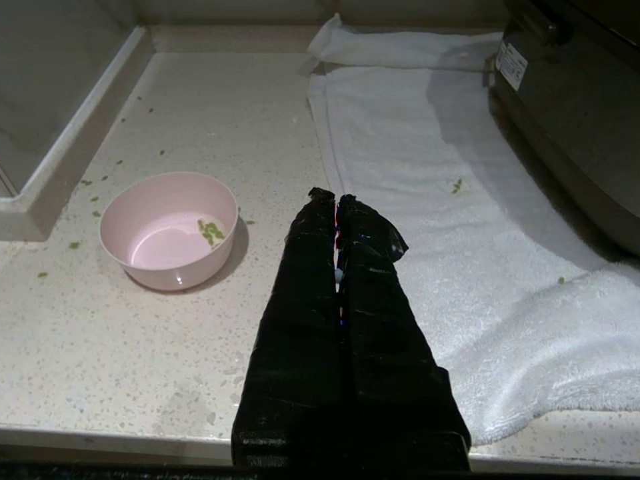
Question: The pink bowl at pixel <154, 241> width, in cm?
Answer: approx. 11.6 cm

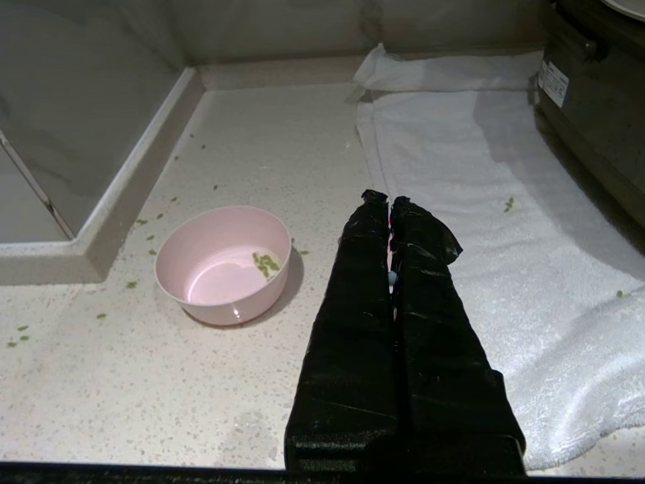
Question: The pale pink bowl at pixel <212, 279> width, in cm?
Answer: approx. 11.6 cm

